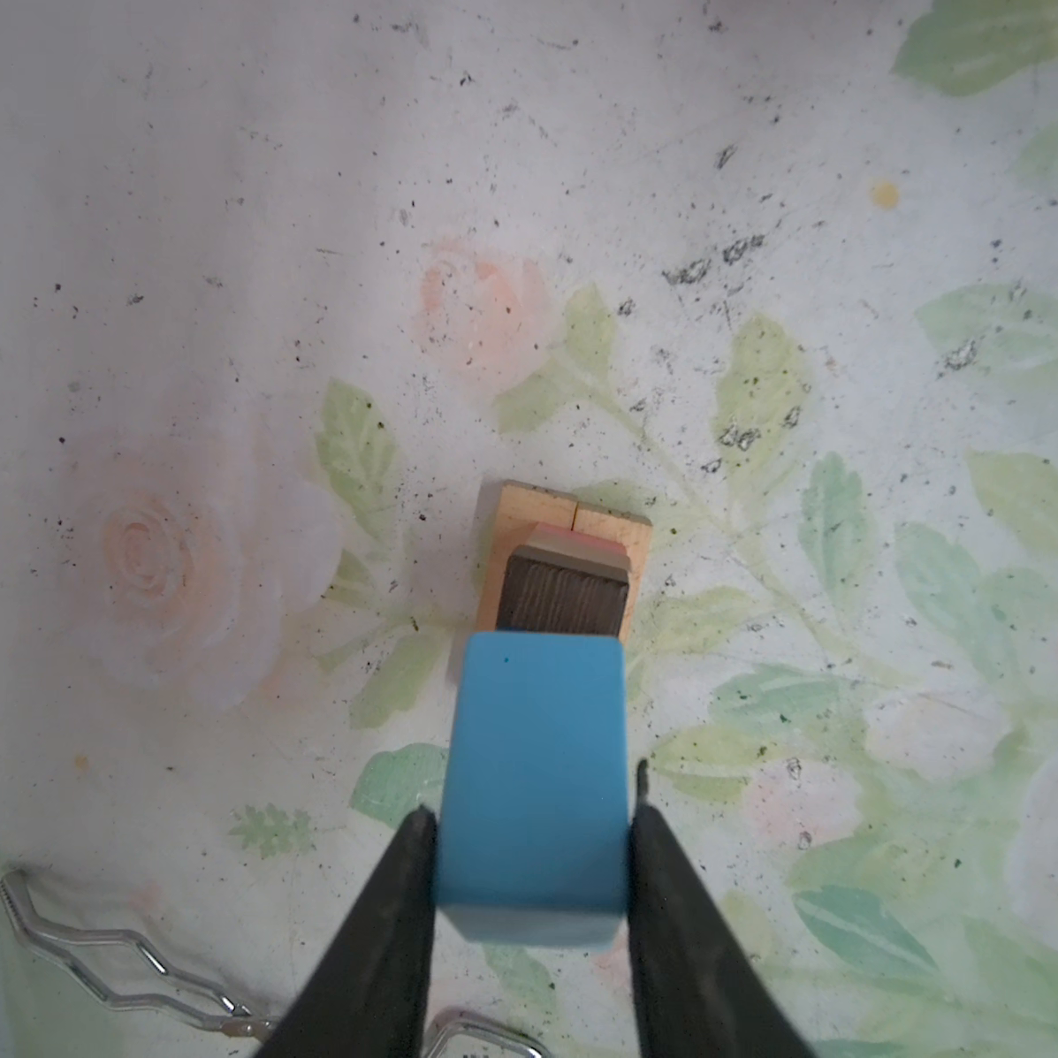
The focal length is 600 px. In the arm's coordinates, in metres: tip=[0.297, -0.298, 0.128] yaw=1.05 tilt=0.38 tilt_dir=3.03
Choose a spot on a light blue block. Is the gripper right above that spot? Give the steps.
Light blue block: pixel (534, 732)
Going straight down, the gripper lands at: (529, 852)
Error right in the picture ~ 0.001 m
Error up in the picture ~ 0.020 m
Picture right, in the arm's axes = (cos(yaw), sin(yaw)) = (cos(1.05), sin(1.05)) = (0.498, 0.867)
Picture up, in the arm's axes = (-sin(yaw), cos(yaw)) = (-0.867, 0.498)
Move = error right * picture right + error up * picture up = 0.001 * (0.498, 0.867) + 0.020 * (-0.867, 0.498) = (-0.017, 0.011) m
New position = tip + move = (0.297, -0.298) + (-0.017, 0.011) = (0.280, -0.287) m
Length of the move = sqrt((-0.017)**2 + 0.011**2) = 0.02025 m
Lined up (within 0.02 m)? 0.02025 >= 0.02, so no
